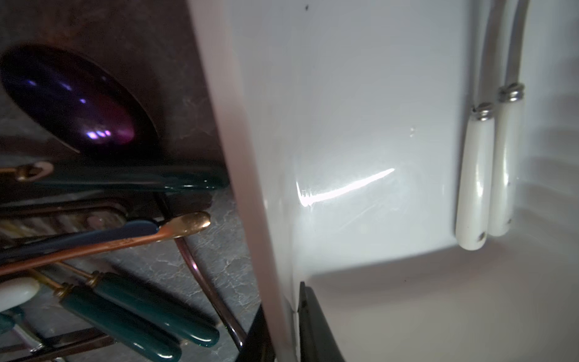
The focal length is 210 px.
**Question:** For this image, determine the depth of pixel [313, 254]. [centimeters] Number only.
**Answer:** 13.3

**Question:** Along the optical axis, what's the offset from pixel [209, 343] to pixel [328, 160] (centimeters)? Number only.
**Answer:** -3.6

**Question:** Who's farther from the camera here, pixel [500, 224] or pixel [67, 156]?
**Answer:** pixel [500, 224]

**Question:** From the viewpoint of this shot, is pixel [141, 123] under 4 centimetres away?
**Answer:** nope

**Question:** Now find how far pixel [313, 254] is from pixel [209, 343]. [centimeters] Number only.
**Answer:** 9.3

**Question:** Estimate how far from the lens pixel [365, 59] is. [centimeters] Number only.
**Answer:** 9.0

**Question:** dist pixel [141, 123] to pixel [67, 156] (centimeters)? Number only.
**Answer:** 4.9

